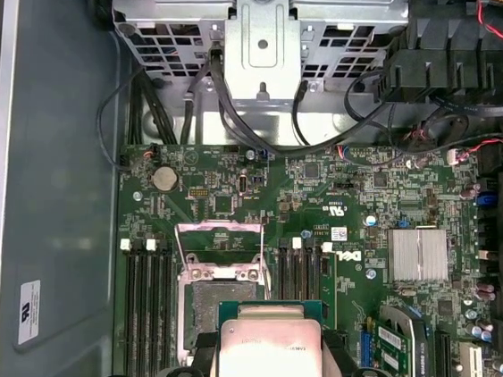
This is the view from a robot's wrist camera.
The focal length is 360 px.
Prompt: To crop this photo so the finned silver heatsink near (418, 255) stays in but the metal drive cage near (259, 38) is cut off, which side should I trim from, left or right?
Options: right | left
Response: left

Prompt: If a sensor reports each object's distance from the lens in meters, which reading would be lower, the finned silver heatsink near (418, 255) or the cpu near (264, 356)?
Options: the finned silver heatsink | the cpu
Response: the cpu

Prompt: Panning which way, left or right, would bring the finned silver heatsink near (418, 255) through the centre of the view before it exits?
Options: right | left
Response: right

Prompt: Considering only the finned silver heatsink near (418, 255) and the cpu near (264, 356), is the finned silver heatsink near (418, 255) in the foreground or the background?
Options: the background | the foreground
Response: the background

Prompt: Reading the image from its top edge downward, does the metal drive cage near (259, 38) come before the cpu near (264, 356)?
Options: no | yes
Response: yes

